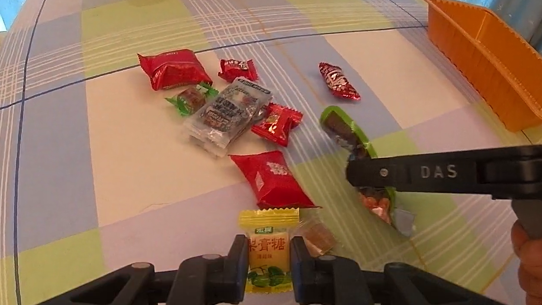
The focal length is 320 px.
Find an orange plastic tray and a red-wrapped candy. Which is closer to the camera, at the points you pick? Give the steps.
Orange plastic tray: pixel (520, 79), depth: about 43.5 cm
Red-wrapped candy: pixel (268, 175), depth: about 22.4 cm
Compare the depths: 22.4 < 43.5
Closer to the camera: red-wrapped candy
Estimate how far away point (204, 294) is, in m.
0.08
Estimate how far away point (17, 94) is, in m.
0.27
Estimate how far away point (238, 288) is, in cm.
9.5
